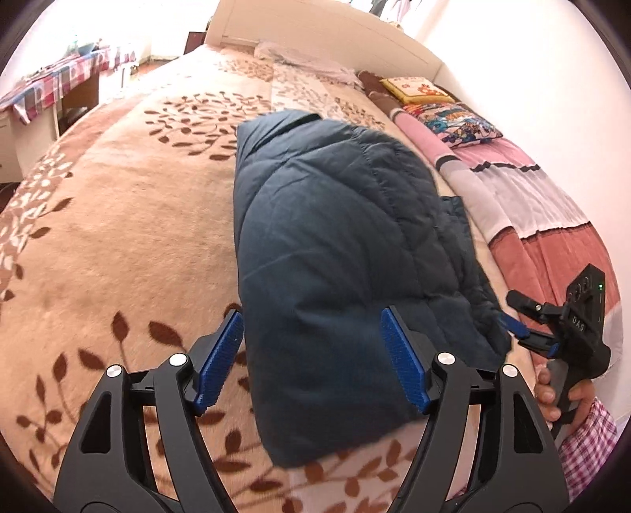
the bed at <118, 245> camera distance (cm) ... 18.8
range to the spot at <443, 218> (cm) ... 18.8
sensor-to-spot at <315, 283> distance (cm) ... 13.0
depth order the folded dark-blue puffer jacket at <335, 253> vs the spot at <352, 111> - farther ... spot at <352, 111>
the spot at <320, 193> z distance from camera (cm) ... 16.1
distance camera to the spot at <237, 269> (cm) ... 23.0
